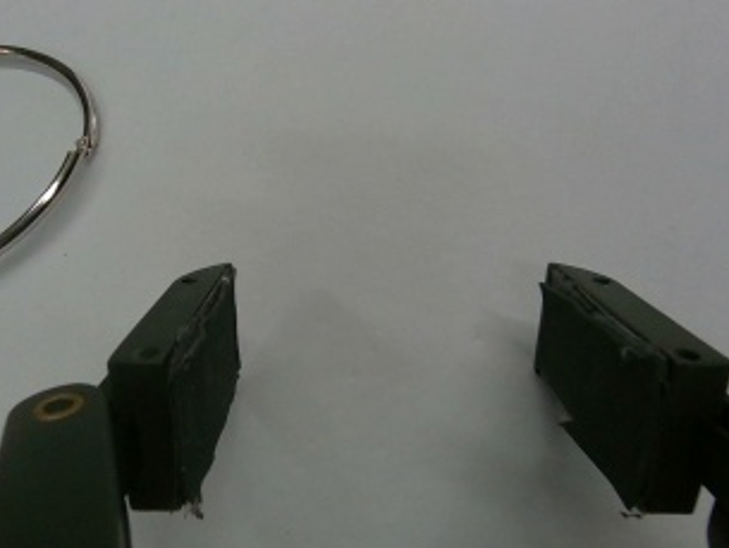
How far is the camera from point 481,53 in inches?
6.18

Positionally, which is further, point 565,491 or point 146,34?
point 146,34

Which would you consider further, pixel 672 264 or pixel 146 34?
pixel 146 34

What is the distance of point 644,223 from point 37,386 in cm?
14.5

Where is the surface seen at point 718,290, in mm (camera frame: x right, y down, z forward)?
(79, 4, 119)

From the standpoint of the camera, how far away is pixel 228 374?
0.297 feet

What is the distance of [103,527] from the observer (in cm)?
4.6

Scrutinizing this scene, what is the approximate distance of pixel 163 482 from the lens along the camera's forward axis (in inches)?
2.59

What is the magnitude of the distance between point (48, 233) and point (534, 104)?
0.135 m

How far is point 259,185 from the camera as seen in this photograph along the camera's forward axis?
5.31 inches

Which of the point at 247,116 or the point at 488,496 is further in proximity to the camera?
the point at 247,116

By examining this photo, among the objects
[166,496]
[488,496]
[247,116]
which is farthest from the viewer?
[247,116]

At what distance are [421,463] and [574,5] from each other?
14.9 cm

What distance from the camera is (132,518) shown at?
0.283 feet

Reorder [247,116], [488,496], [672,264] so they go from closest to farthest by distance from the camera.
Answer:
[488,496] → [672,264] → [247,116]

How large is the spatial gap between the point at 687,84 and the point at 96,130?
168 millimetres

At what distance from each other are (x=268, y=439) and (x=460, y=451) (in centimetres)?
3.8

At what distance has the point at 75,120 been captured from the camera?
14.7cm

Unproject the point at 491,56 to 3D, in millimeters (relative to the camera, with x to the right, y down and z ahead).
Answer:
(38, -65, 156)

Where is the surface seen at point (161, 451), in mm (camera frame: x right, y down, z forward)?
(-26, 23, 65)

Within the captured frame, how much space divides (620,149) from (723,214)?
0.094 ft

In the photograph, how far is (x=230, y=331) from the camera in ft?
0.295

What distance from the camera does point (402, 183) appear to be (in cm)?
13.4
